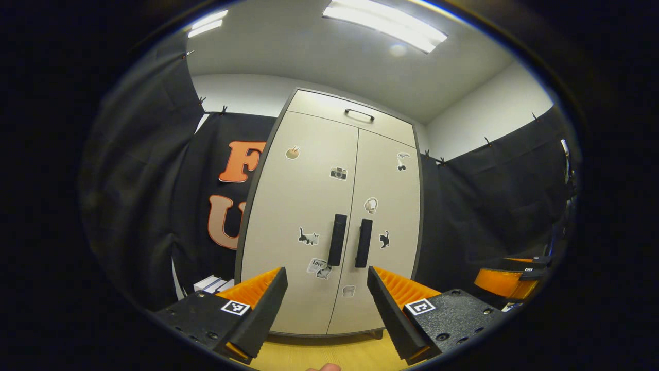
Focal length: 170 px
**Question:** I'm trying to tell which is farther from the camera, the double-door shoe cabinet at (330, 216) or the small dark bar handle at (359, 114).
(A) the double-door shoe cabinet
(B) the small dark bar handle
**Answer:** (B) the small dark bar handle

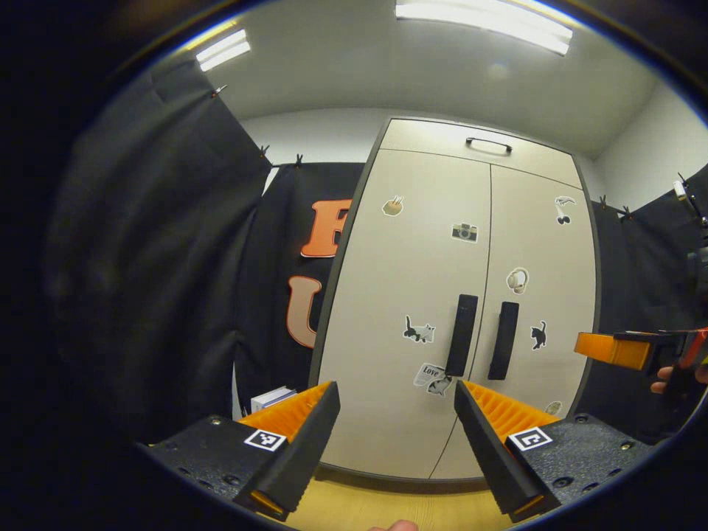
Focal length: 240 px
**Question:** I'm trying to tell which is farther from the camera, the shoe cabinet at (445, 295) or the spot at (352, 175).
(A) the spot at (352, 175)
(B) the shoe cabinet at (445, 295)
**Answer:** (A) the spot at (352, 175)

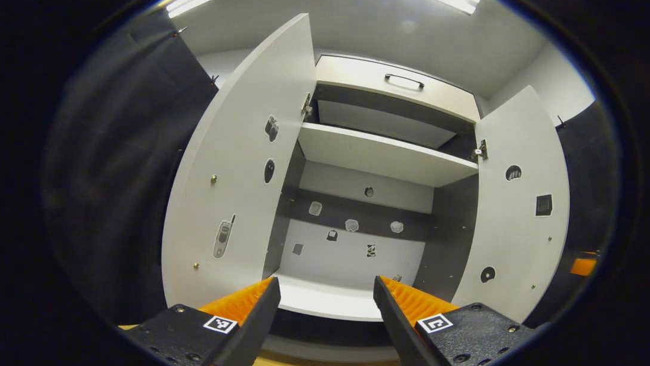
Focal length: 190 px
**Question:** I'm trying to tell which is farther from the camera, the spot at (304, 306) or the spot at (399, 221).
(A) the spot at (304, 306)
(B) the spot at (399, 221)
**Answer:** (B) the spot at (399, 221)

